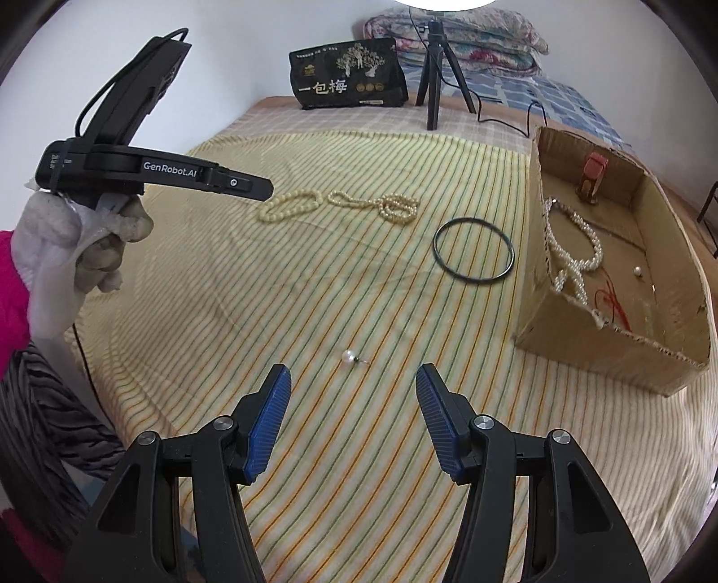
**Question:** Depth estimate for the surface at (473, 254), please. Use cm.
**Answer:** 20.3

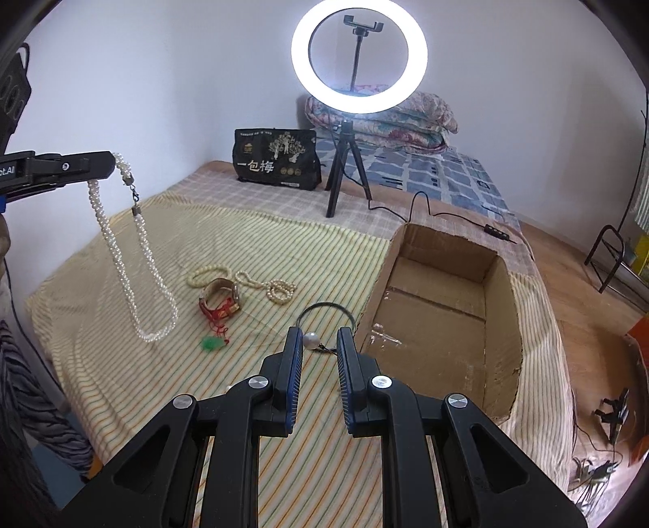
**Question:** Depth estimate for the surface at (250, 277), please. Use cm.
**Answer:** 34.6

